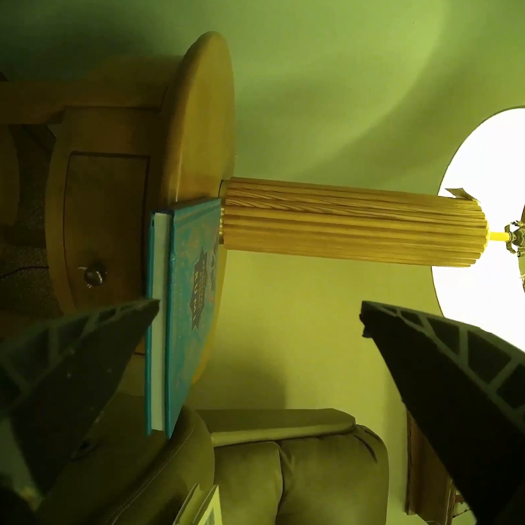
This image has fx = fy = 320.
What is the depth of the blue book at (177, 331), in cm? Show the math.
Actual span ≈ 16.6 cm
Edge pixels: (171, 433), (186, 203)
Span in pixels = √((186 - 171)² + (433 - 203)²) = 230 px
Depth = focal length · actual span / span in pixels = 320 · 16.6 / 230 = 23.1 cm
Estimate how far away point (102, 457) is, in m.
0.38
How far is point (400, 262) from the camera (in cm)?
51.0
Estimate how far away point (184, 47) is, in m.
0.64
